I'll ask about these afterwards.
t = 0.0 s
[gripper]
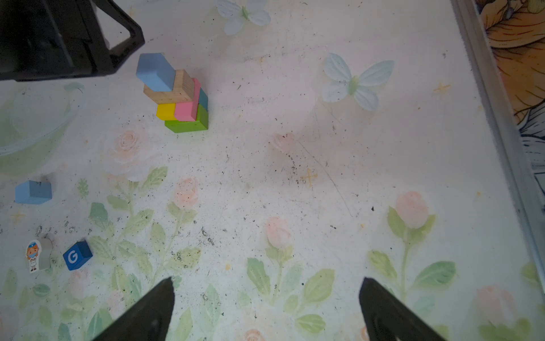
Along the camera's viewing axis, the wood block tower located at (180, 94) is 27 cm out.
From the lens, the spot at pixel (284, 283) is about 27 cm away.
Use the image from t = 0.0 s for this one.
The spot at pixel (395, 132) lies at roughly 28 cm from the camera.
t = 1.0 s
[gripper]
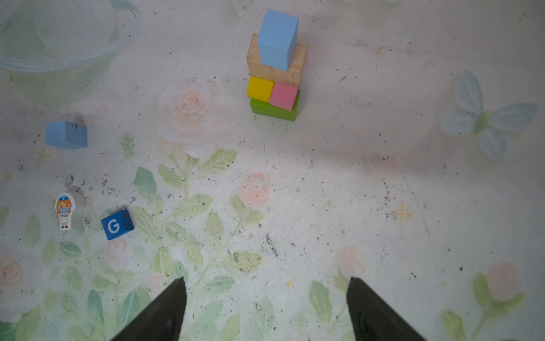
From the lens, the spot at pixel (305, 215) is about 26 cm away.
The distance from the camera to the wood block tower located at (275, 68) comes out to 20 cm.
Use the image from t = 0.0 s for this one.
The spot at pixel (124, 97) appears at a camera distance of 37 cm.
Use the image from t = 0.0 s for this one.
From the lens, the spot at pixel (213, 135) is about 32 cm away.
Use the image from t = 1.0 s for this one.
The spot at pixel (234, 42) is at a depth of 28 cm.
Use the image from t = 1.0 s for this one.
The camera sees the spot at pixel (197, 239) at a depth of 27 cm.
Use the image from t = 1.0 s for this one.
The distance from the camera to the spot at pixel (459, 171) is 25 cm.
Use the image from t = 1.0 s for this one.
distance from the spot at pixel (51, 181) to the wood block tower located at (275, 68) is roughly 37 cm
